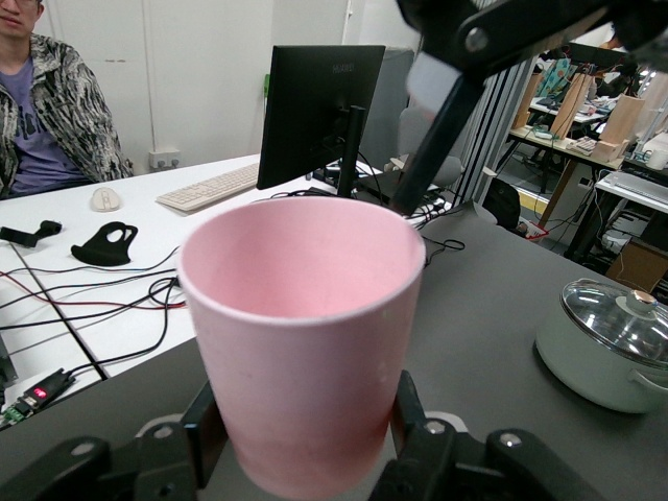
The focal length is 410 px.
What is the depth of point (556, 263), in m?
1.186
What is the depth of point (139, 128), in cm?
219.8
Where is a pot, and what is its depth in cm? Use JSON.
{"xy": [601, 341], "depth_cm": 68.3}
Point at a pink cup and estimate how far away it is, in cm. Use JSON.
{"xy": [300, 286], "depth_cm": 15.7}
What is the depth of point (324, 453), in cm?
11.7
